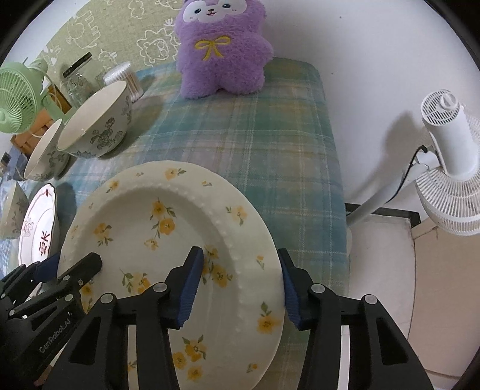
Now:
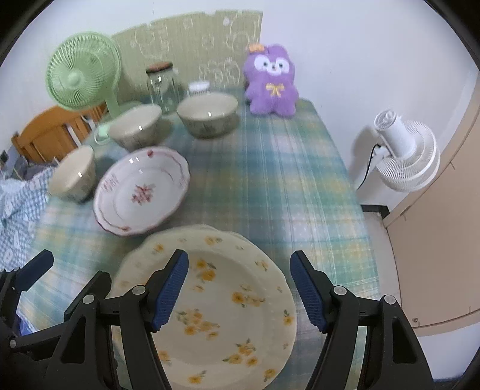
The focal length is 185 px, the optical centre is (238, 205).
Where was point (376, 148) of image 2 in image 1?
[419, 153]
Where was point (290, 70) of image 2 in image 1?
[247, 11]
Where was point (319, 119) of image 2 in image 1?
[315, 95]
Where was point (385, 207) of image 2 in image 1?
[417, 214]
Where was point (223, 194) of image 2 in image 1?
hidden
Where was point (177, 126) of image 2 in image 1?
hidden
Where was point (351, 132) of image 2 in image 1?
[383, 118]
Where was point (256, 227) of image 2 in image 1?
hidden
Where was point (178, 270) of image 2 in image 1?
on the gripper
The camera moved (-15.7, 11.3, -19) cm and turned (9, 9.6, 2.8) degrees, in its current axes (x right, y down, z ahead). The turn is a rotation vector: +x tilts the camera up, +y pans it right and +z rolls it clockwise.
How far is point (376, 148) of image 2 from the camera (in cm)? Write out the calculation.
Match in image 1: (419, 153)
Lens distortion: too large to triangulate
Estimated depth ≈ 46.9 cm
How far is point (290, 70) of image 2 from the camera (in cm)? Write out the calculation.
Match in image 1: (247, 11)
Lens distortion: too large to triangulate
Estimated depth ≈ 36.6 cm
